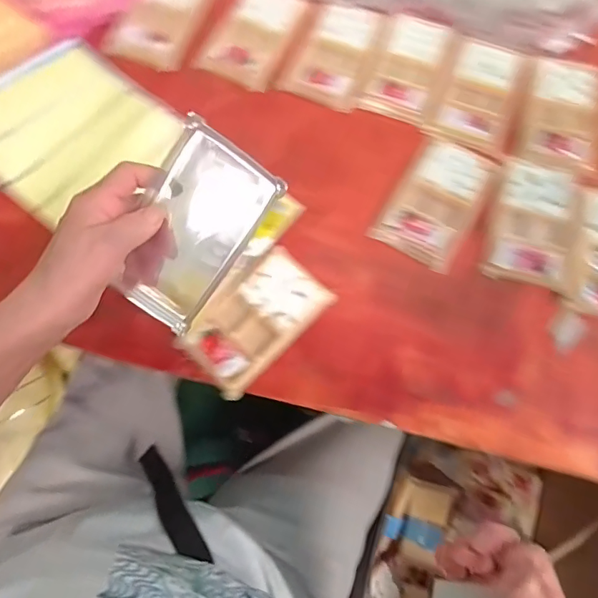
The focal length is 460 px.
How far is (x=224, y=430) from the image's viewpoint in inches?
40.93

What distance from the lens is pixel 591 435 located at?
0.410 m

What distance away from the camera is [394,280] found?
0.458 m

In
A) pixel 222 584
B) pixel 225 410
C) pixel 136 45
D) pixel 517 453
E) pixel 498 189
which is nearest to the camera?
pixel 222 584

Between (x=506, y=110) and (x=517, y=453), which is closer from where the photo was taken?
(x=517, y=453)

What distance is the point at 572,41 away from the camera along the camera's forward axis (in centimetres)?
52.9

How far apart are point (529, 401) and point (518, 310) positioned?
0.289 ft

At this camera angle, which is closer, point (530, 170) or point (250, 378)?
point (250, 378)

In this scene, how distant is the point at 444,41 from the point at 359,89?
0.115 meters

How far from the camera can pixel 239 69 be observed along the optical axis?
519 mm

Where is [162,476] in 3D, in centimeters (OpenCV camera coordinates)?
(-14.5, 18.8, 48.5)

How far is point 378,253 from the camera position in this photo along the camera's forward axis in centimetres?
46.4

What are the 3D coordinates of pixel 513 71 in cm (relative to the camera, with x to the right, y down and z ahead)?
(23.8, -25.3, 50.7)

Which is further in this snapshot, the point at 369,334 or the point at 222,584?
the point at 369,334

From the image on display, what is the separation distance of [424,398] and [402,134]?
28.0 cm

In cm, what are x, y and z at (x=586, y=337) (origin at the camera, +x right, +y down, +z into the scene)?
(27.3, 3.7, 43.4)

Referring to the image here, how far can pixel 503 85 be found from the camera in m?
0.504

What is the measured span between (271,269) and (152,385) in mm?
288

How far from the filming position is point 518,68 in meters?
0.508

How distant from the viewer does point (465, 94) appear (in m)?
0.505

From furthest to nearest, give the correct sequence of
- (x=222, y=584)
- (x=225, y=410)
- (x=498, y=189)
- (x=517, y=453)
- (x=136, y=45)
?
(x=225, y=410), (x=136, y=45), (x=498, y=189), (x=517, y=453), (x=222, y=584)

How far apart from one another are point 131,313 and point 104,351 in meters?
0.045

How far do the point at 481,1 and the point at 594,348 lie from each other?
408 mm
